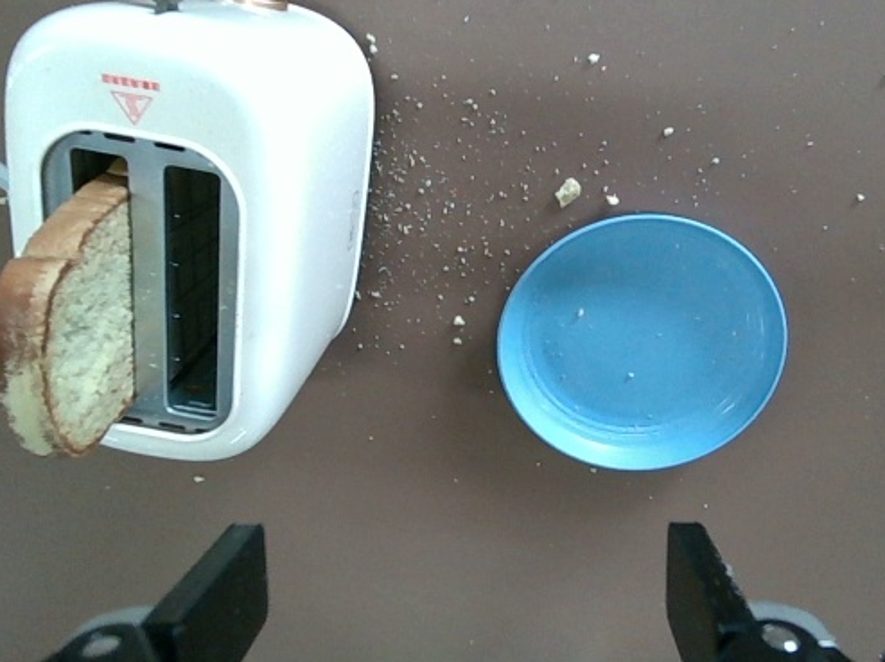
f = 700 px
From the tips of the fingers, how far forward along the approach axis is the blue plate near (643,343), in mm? 331 mm
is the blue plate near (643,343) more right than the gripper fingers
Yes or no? Yes
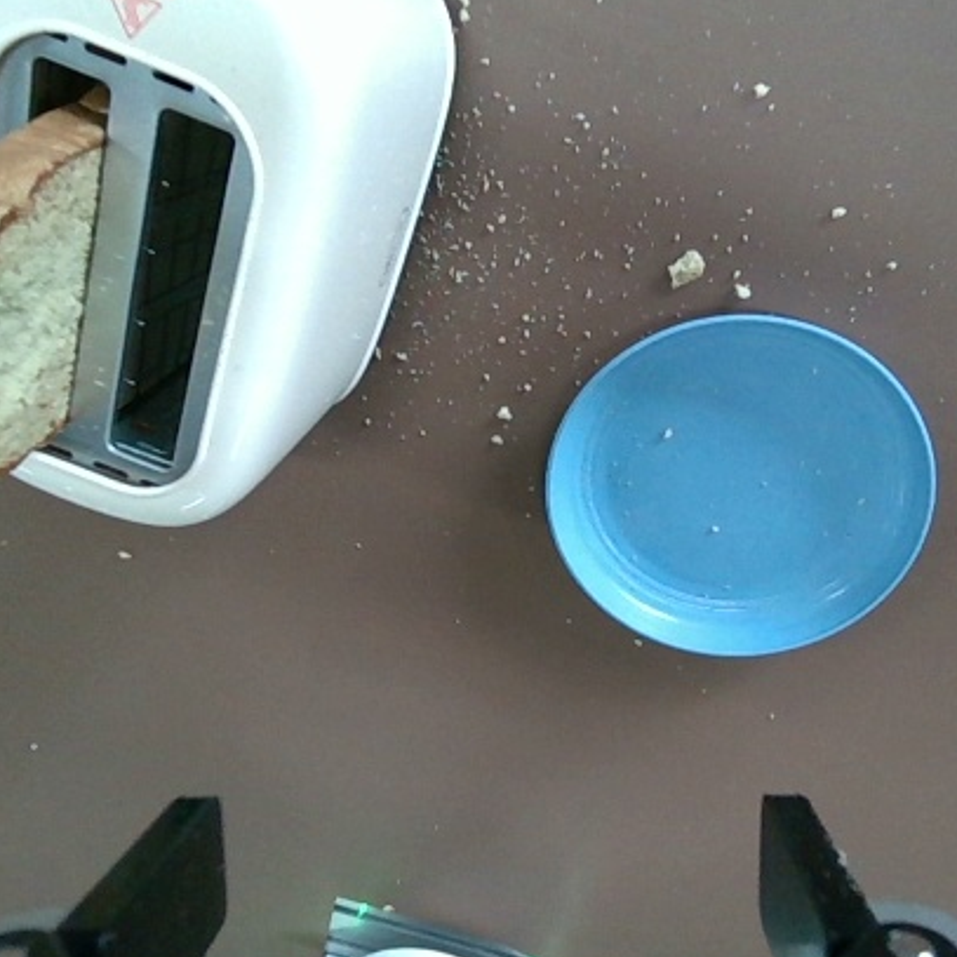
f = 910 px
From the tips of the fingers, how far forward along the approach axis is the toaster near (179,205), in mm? 177 mm
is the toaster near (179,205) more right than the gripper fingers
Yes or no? No
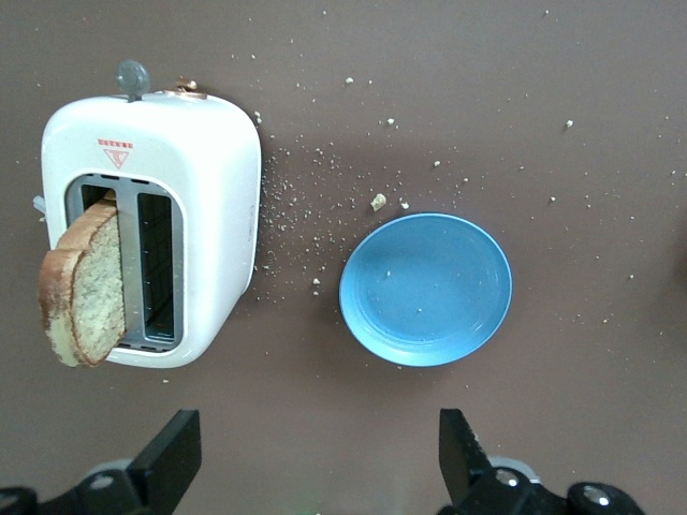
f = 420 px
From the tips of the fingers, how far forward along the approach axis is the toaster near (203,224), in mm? 156 mm
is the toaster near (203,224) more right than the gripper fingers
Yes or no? No
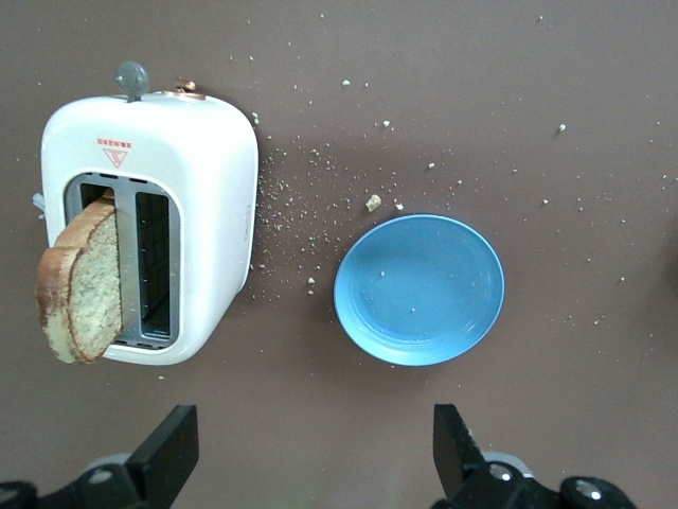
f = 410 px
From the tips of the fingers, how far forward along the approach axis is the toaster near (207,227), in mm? 161 mm
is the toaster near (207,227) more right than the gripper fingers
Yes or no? No
